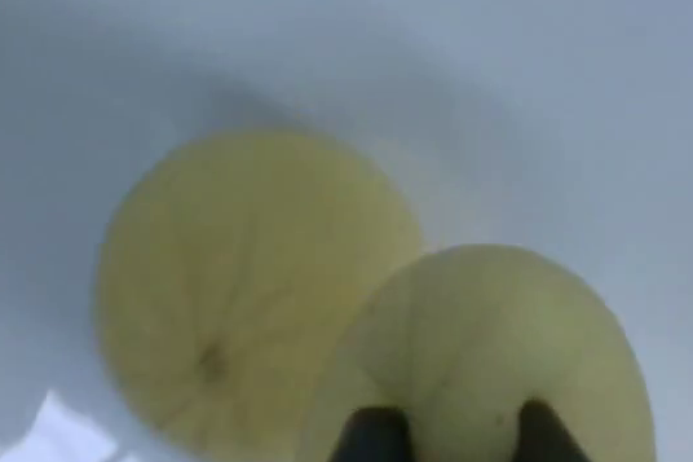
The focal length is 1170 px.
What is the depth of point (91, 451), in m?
0.223
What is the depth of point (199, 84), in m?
0.221
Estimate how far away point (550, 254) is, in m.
0.191
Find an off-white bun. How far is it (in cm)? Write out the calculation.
Position in the image: (265, 227)
Endpoints: (148, 423), (325, 140)
Apparent size = sqrt((325 - 148)^2 + (423 - 140)^2) = 334 px
Real size ≈ 5.1 cm
Depth = focal length * real size / apparent size = 1170 * 5.1 / 334 = 17.9 cm
